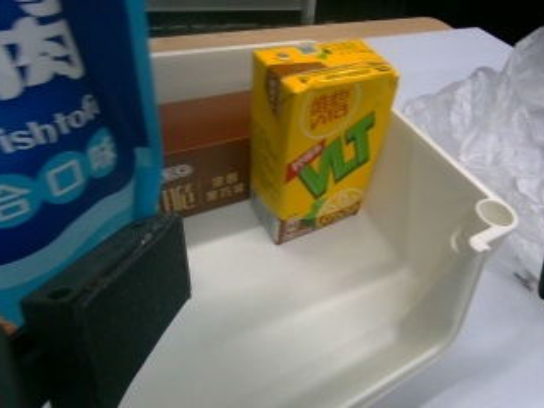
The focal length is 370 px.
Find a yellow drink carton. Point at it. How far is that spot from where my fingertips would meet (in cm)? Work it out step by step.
Where the fingertips would meet: pixel (360, 228), depth ≈ 11.4 cm
Yellow drink carton: pixel (320, 140), depth ≈ 18.8 cm
Forward = object depth - fingertip depth = 18.8 - 11.4 = 7.4 cm
Right of the fingertips ≈ -1.4 cm
Down from the fingertips ≈ -4.0 cm
Straight-line distance = √(forward² + right² + down²) = √(7.4² + (-1.4)² + (-4.0)²) = 8.5 cm
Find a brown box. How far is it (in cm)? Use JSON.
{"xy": [206, 153], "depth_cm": 20.8}
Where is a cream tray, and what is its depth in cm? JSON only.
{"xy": [444, 274], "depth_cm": 16.8}
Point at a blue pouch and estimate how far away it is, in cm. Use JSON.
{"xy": [43, 128], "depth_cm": 10.3}
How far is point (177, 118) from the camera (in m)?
0.218
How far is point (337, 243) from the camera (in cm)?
23.9
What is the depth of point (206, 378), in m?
0.172
